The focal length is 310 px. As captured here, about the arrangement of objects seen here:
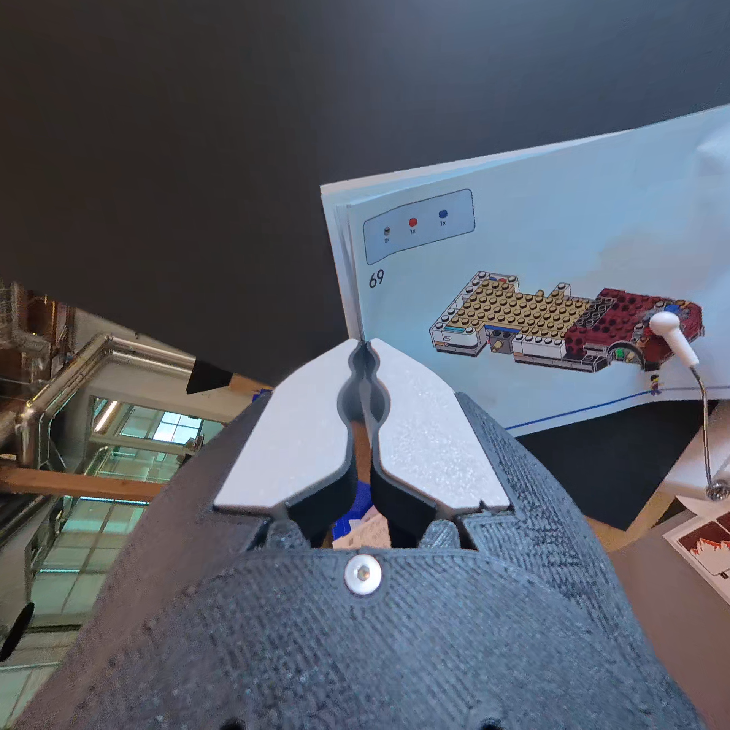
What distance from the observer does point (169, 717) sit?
0.04 m

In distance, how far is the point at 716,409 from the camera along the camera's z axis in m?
0.16

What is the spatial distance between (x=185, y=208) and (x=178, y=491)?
0.399 feet

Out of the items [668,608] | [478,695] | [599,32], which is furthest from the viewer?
[668,608]

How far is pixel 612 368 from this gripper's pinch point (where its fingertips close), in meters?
0.12

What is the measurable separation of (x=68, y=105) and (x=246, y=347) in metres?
0.11

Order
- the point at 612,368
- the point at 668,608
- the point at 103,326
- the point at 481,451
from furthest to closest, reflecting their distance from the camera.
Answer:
1. the point at 103,326
2. the point at 668,608
3. the point at 612,368
4. the point at 481,451

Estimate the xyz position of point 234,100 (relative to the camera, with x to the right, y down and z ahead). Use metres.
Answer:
(-0.051, -0.104, 0.120)

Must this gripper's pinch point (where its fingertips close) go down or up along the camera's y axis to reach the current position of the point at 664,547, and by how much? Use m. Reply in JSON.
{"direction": "down", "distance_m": 0.173}

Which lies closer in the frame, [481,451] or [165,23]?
[481,451]

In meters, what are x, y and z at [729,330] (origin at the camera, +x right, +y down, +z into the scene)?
(0.165, -0.015, 0.139)

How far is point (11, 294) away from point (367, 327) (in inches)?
153.64

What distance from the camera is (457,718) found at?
0.04 meters

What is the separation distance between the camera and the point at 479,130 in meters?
0.12

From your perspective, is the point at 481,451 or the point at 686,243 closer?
the point at 481,451

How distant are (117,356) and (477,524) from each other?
554.5 centimetres

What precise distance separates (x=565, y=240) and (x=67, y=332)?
17.155 feet

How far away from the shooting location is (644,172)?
12.4 cm

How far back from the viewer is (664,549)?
275mm

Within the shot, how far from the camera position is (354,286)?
137mm

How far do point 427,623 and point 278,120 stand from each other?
162 mm

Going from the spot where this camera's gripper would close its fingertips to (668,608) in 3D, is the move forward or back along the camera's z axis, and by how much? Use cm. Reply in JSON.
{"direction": "forward", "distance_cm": 11.8}

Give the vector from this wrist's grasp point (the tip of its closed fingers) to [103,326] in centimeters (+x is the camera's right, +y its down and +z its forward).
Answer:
(-355.5, -51.2, 402.8)

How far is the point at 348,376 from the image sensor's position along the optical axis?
10.3cm

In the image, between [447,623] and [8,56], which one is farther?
[8,56]

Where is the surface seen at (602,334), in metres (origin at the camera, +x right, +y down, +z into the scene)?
(0.111, -0.014, 0.144)

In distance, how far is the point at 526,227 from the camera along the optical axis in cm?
13.1
